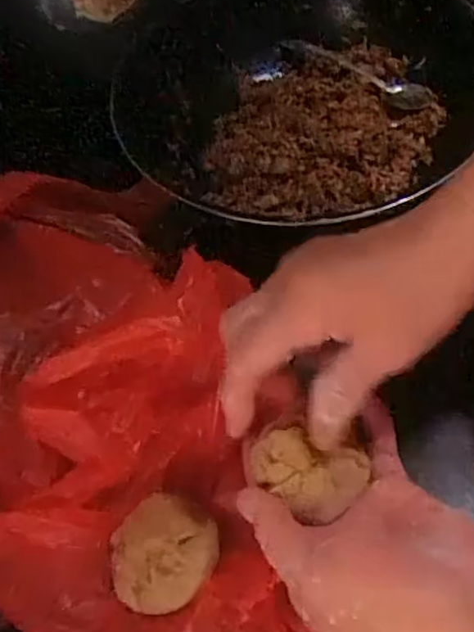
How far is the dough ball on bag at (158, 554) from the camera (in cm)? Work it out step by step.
Edges: (164, 493), (164, 616)
Real size across the view ≈ 7.3 cm
Apparent size = 616 - 493 = 123 px
Focal length ≈ 650 px
Depth = focal length × real size / apparent size = 650 × 7.3 / 123 = 38.6 cm
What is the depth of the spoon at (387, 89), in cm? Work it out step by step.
Edges: (281, 44), (430, 105)
Real size across the view ≈ 15.4 cm
Apparent size = √((430 - 281)² + (105 - 44)²) = 161 px
Depth = focal length × real size / apparent size = 650 × 15.4 / 161 = 62.2 cm
